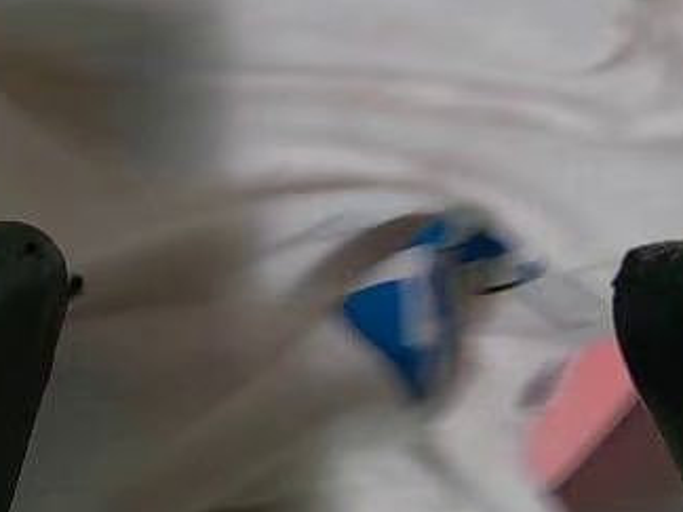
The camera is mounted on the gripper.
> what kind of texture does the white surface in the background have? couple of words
soft folds and wrinkles
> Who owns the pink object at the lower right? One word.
Unknown
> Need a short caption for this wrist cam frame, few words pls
Blurry blue and white item between gripper fingers
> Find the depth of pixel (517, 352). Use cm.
Measured from the camera, pixel (517, 352) is 19.9 cm away.
